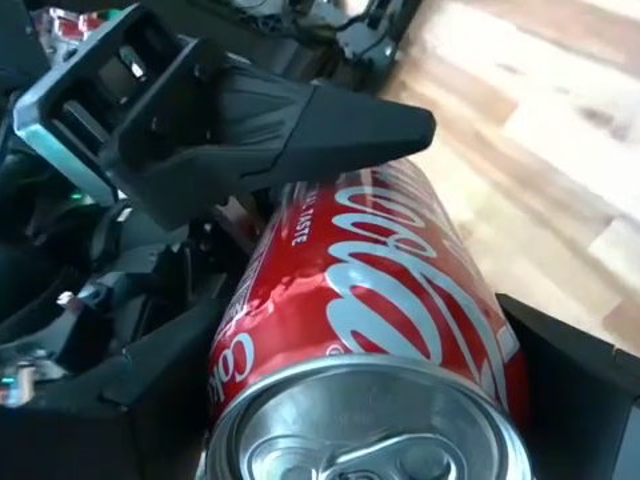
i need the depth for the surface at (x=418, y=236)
Around 9.2 centimetres.
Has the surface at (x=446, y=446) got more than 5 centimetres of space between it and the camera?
yes
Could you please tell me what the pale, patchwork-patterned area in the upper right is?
A wooden surface
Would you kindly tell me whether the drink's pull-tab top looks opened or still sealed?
Only part of the top is in view, so I can't tell for certain whether it has been opened.
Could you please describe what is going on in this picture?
A black robotic gripper is around a red Coca-Cola can, whose silver top faces the camera. Behind it is a light wooden surface, with dark mechanical parts and cables on the left.
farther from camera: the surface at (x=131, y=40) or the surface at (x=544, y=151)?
The surface at (x=544, y=151), it's more distant.
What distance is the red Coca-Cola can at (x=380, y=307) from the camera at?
The camera is 7.3 centimetres from the red Coca-Cola can at (x=380, y=307).
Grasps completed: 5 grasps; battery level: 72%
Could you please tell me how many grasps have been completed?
5 grasps
